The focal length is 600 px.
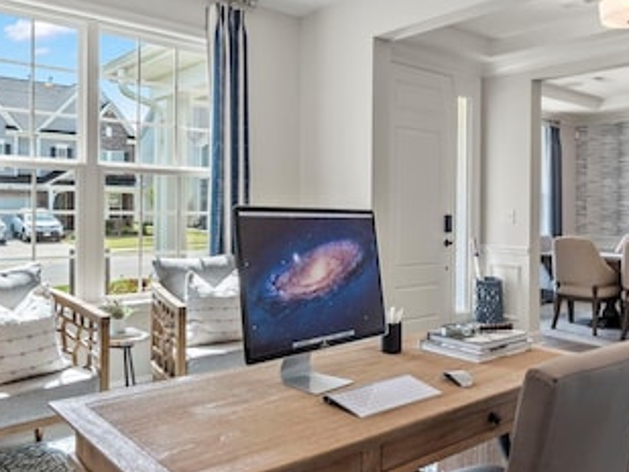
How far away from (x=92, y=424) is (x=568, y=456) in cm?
104

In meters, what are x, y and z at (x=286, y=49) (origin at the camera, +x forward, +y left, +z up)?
(4.56, 0.21, 1.44)

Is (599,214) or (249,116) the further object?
(599,214)

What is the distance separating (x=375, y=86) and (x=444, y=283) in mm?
1788

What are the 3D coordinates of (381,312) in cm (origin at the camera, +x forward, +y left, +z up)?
(186, -21, -23)

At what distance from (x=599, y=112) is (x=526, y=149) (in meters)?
3.60

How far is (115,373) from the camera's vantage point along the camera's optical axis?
383 cm

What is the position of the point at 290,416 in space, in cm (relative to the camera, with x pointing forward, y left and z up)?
(145, 6, -42)

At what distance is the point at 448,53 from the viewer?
15.9 feet

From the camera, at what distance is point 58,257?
145 inches

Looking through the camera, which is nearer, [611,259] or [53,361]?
[53,361]

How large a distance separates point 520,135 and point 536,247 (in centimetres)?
103

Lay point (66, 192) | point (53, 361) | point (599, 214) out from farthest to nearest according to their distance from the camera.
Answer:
point (599, 214), point (66, 192), point (53, 361)

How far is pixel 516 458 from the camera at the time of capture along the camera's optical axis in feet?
4.00

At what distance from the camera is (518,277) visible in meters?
5.44

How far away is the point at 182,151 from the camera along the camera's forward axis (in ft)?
13.6

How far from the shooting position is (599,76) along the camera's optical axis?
6261 millimetres

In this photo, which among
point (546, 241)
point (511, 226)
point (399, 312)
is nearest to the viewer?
point (399, 312)

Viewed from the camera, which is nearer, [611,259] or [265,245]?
[265,245]

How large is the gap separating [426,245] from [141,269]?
218 cm

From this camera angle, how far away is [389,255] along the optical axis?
443 centimetres

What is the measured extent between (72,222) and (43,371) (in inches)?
47.2

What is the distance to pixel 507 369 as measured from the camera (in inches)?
72.9
